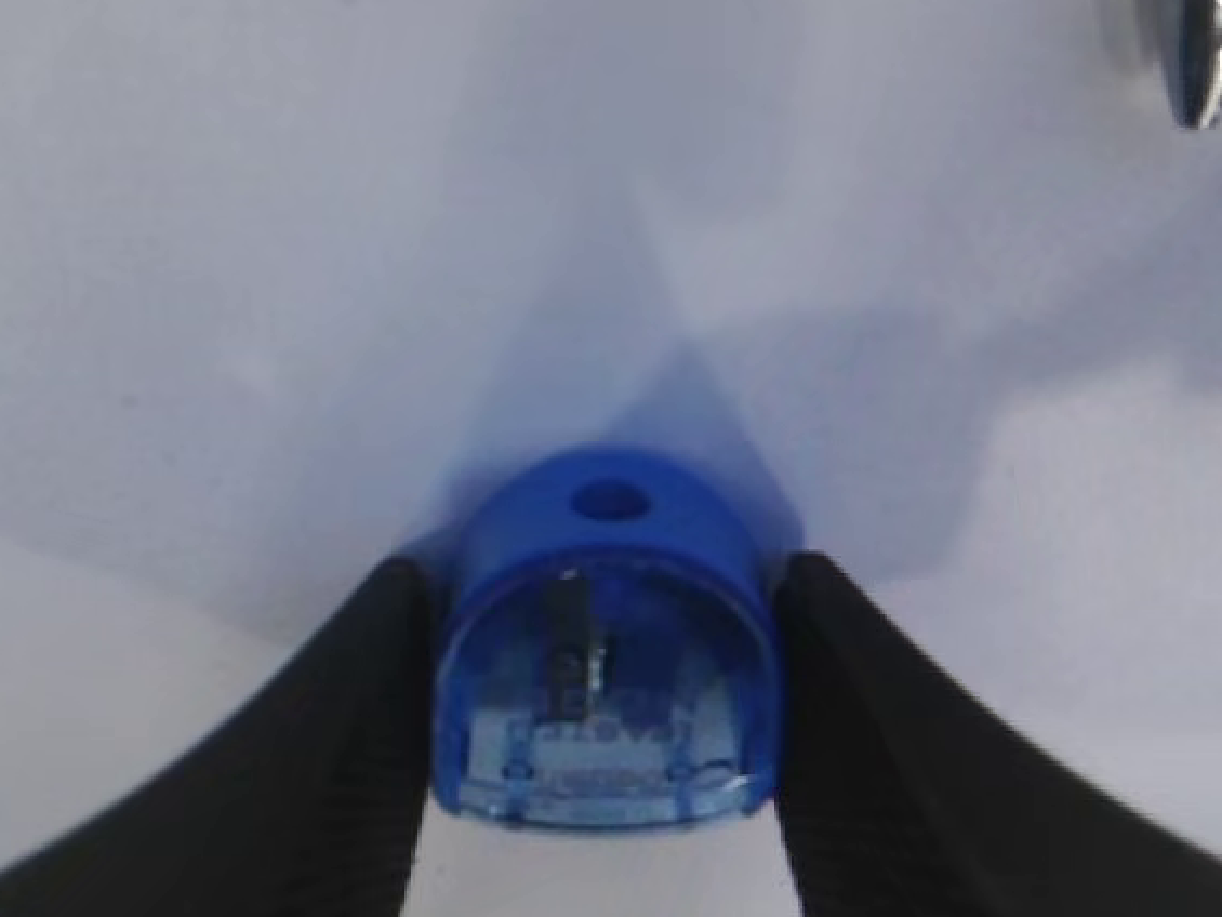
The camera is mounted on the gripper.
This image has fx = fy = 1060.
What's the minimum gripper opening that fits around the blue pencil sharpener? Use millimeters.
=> I'd put it at 32 mm.
